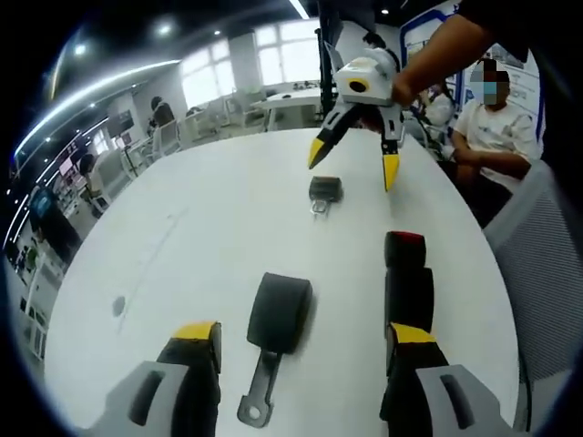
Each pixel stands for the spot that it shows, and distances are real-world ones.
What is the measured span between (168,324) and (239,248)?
149 mm

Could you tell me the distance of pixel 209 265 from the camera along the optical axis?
0.249 meters

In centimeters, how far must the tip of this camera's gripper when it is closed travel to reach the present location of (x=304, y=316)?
6.9

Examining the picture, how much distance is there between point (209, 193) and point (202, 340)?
1.222ft

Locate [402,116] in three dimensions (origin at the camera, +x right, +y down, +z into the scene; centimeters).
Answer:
(15.5, -18.0, 22.2)

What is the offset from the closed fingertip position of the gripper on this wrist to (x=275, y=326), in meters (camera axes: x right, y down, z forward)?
(-0.025, 0.023, 0.043)

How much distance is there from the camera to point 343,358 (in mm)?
152

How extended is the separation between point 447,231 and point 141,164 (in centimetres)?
349.8

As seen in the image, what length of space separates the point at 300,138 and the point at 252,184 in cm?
27.3

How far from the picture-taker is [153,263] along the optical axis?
0.263 meters

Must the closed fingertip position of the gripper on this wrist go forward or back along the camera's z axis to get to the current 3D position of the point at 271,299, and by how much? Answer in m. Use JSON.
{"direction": "forward", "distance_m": 0.059}

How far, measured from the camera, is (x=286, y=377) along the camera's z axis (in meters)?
0.145

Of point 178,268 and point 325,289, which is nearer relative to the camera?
point 325,289

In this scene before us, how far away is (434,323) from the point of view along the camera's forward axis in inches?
6.10

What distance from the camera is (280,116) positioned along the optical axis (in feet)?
6.907

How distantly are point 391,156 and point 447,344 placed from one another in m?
0.244

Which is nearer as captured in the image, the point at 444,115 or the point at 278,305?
the point at 278,305

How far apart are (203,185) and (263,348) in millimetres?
404

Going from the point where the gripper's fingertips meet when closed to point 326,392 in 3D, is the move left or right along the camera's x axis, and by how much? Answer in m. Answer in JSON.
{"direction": "right", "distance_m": 0.020}

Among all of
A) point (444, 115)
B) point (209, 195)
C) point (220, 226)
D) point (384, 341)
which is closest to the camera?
point (384, 341)

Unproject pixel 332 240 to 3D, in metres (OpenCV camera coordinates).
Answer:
(0.042, 0.007, 0.253)

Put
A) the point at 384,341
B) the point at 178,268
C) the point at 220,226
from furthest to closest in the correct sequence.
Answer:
the point at 220,226 → the point at 178,268 → the point at 384,341

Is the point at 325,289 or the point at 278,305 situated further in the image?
the point at 325,289

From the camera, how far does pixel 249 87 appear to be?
289.2 cm

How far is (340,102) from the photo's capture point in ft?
0.808

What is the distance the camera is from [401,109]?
211 millimetres

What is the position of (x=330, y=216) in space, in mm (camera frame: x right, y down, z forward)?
(45, -29, 286)
